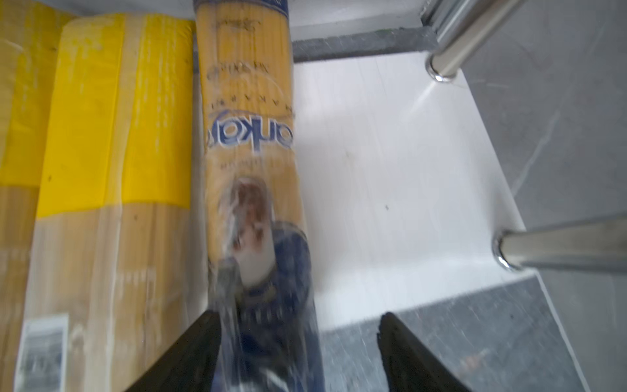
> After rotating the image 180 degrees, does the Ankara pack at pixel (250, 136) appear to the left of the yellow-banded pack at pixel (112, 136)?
Yes.
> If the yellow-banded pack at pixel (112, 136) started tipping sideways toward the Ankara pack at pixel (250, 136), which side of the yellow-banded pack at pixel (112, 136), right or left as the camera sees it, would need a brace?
Right.
